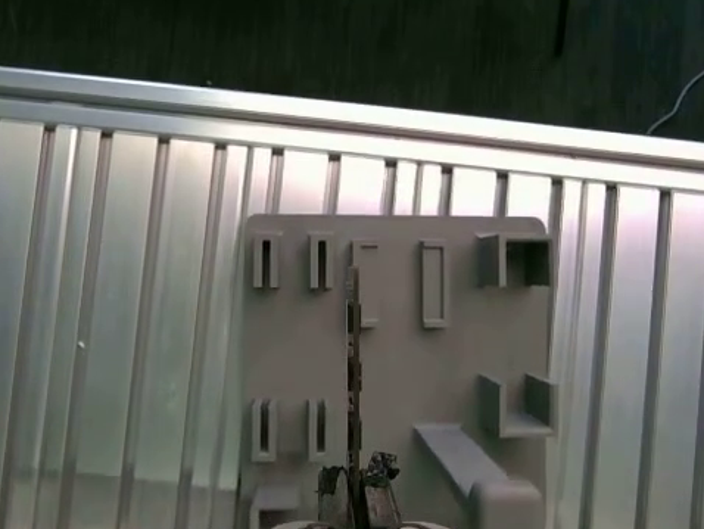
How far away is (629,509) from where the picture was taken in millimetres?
422

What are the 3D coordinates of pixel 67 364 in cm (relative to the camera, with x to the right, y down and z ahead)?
(-19.3, 6.8, 38.5)

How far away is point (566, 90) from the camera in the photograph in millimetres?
1264

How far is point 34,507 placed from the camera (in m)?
0.383

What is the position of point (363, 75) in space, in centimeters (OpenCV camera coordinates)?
(2.2, -39.5, 121.5)

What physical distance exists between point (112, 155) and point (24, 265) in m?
0.096

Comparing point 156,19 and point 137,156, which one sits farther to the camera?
point 156,19

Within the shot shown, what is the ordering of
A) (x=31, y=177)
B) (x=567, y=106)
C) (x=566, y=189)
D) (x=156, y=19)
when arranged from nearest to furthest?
1. (x=31, y=177)
2. (x=566, y=189)
3. (x=156, y=19)
4. (x=567, y=106)

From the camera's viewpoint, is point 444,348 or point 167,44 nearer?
point 444,348

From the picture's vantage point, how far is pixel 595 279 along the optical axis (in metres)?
0.422

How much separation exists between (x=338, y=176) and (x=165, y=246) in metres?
0.128

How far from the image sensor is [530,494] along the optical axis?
0.268 m

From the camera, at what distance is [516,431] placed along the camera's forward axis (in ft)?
1.210

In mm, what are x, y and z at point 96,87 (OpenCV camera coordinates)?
(-176, -122, 387)

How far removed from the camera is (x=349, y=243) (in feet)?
1.302

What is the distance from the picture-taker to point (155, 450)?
1.281ft

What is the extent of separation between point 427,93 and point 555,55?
0.296 m

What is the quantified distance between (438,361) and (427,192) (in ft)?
0.382

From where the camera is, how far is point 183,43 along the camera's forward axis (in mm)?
1185

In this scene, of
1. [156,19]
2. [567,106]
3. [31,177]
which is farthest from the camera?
[567,106]

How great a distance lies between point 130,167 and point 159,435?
0.184 m

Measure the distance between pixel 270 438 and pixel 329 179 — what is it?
177mm
